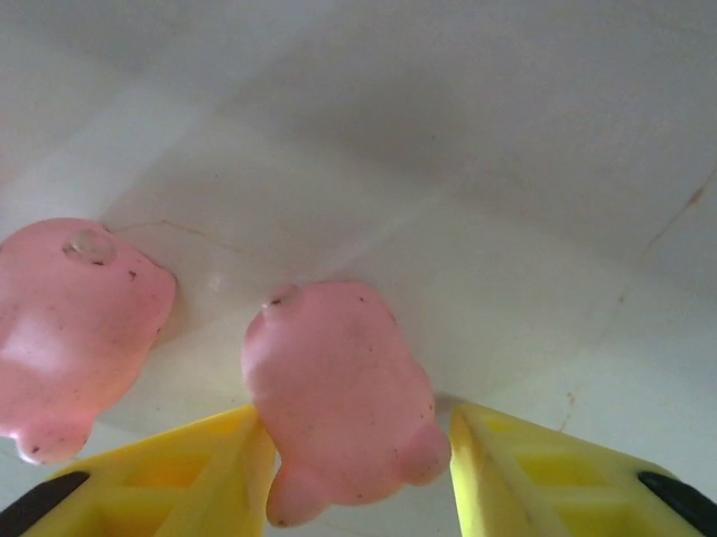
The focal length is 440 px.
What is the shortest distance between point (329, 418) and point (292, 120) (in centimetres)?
5.4

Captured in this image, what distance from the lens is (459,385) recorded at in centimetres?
9.7

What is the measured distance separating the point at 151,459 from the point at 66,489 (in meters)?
0.012

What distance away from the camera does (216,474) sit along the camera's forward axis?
6.4 centimetres

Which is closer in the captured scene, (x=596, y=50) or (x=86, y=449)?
(x=596, y=50)

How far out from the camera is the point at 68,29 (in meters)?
0.077

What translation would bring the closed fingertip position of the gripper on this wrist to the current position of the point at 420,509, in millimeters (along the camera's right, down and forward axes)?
(15, 26, 15)

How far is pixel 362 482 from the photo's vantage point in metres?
0.079

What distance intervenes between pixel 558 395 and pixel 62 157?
0.372 feet

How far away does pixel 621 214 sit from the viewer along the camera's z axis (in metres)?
0.084

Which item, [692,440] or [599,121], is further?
[692,440]

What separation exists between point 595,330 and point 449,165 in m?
0.047

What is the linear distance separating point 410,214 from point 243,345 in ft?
0.132

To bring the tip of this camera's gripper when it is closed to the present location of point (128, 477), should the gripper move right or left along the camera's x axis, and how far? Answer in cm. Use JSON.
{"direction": "left", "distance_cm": 3.5}

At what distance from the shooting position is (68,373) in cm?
7.2

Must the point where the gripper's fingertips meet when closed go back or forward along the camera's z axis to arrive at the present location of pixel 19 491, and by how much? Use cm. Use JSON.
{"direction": "forward", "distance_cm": 1.7}

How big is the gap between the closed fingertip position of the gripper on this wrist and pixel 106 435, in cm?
6.2

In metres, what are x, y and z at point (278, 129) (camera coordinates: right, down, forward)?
(-0.014, -0.026, 0.081)

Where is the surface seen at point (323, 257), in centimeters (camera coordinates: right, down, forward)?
(-0.7, -0.2, 8.9)

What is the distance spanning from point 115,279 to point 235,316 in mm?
27

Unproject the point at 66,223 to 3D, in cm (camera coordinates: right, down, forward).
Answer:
(-4.9, -0.8, 7.4)

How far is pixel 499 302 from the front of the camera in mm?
90

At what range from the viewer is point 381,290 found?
0.090 meters

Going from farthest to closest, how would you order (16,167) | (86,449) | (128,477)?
(86,449), (16,167), (128,477)

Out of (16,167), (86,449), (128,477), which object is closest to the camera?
(128,477)

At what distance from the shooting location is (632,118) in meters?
0.078
